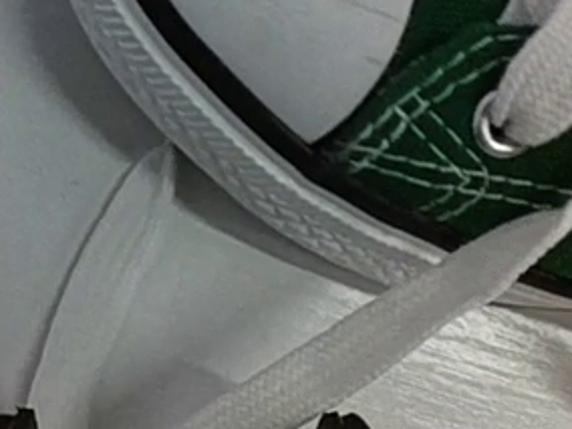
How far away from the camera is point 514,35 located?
0.282 ft

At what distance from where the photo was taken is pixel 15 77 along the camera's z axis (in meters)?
0.120

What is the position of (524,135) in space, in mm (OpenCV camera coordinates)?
(32, -9, 87)

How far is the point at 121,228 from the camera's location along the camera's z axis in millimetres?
121

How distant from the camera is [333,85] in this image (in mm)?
89

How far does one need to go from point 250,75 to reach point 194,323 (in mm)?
51

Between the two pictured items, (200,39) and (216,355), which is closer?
(200,39)

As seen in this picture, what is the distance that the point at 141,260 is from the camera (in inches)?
4.76

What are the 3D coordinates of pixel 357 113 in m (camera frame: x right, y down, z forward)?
(0.009, -0.013, 0.089)

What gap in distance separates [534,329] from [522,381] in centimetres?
1.1

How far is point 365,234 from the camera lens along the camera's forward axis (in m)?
0.101

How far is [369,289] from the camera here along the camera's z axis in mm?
127

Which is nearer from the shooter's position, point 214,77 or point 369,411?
point 214,77

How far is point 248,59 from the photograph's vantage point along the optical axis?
0.292 feet

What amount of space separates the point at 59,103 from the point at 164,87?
3.6 cm

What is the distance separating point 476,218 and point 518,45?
25mm

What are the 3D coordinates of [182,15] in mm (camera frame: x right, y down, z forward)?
(-14, -27, 88)

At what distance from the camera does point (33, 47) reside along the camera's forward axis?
121mm

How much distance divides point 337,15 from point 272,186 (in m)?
0.027

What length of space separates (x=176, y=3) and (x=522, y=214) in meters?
0.057

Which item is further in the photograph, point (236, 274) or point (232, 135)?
point (236, 274)
